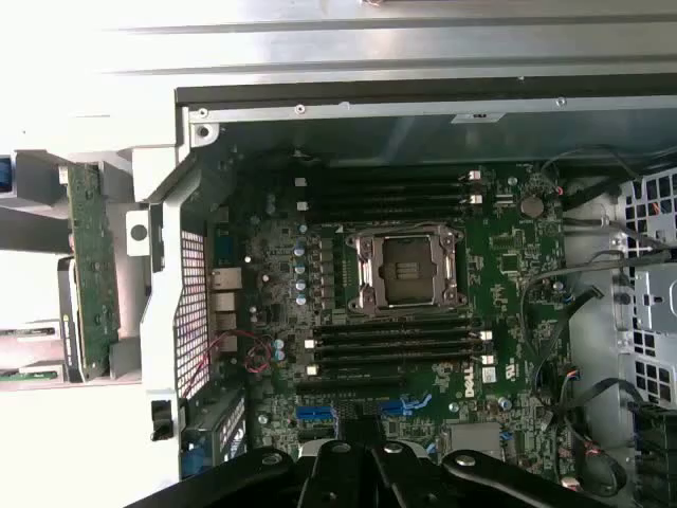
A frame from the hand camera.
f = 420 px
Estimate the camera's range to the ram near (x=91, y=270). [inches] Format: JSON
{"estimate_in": 12.3}

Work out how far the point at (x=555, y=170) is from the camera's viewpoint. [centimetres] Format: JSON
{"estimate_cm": 36.8}

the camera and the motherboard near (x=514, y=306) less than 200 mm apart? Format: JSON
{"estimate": false}

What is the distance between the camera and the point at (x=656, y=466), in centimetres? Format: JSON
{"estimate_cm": 34.8}

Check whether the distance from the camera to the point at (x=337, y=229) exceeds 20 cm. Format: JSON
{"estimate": true}

